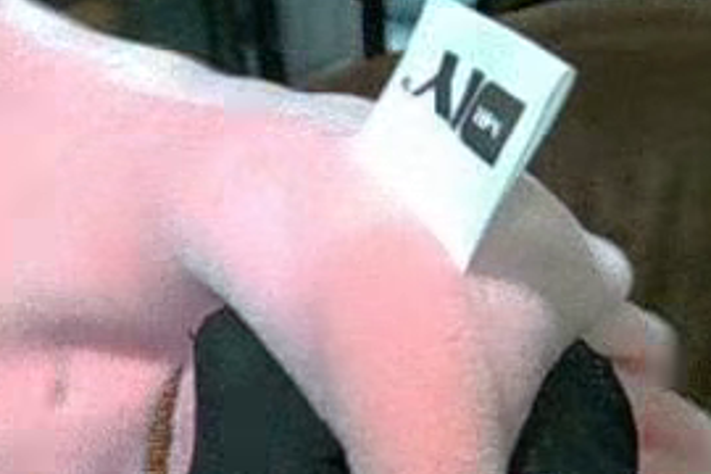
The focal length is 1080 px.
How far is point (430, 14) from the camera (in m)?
0.08
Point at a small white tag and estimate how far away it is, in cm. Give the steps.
Pixel: (470, 114)
Endpoints: (407, 205), (508, 29)
Size in pixels = √((508 − 407)² + (205 − 29)²) = 203 px
True size ≈ 1.3 cm
Distance from the camera = focal length × true size / size in pixels = 1080 × 1.3 / 203 = 6.9 cm
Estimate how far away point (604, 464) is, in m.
0.07
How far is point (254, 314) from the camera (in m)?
0.08
